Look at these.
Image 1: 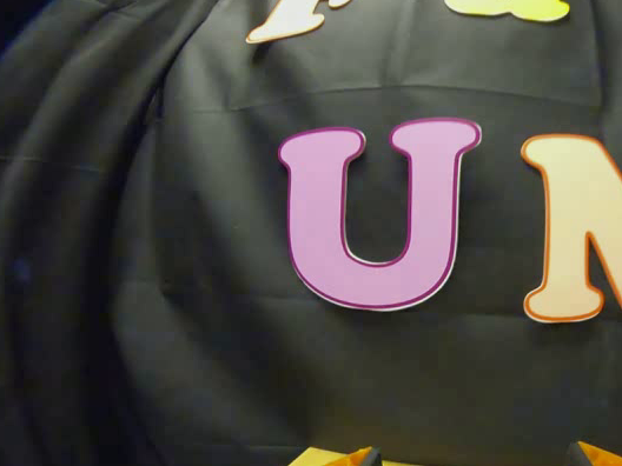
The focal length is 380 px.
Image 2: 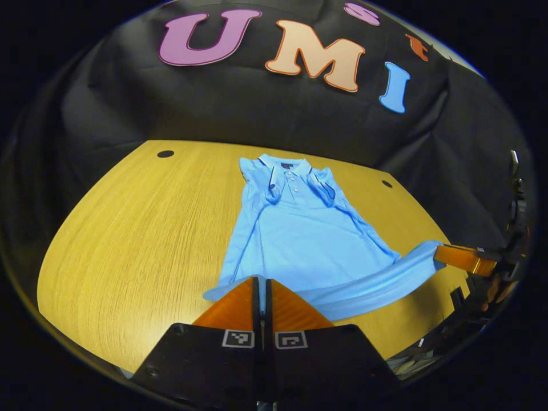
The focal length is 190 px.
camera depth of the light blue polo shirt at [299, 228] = 32.9 cm.
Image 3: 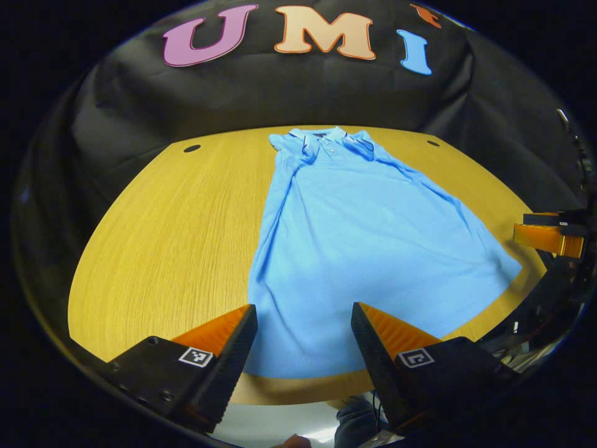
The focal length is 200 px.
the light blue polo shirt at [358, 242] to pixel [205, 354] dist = 19.9 cm.
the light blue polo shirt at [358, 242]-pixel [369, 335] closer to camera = Pixel [369, 335].
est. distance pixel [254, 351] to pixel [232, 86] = 69.6 cm.
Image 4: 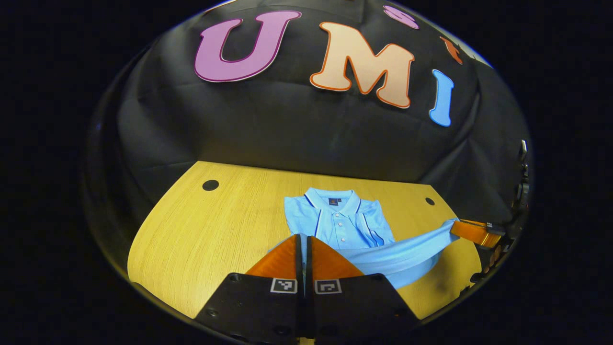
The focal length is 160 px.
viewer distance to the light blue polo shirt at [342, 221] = 35.2 cm.
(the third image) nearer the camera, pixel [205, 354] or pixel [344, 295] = Pixel [205, 354].
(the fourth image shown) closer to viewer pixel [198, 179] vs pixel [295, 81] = Pixel [295, 81].
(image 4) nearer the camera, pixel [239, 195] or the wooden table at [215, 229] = The wooden table at [215, 229].
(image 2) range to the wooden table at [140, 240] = 23.1 cm.
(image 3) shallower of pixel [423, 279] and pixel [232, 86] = Pixel [423, 279].
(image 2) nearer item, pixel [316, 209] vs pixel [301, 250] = Pixel [301, 250].
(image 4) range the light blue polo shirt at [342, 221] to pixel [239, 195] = 28.1 cm.
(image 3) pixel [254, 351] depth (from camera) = 13.4 cm.
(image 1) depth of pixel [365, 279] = 53.1 cm.
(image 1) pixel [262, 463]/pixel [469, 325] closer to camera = Pixel [469, 325].
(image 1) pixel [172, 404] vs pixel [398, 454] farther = Pixel [172, 404].
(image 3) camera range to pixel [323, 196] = 28.8 cm.
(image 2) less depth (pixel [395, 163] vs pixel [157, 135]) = Pixel [157, 135].
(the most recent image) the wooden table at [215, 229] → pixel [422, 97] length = 72.8 cm.
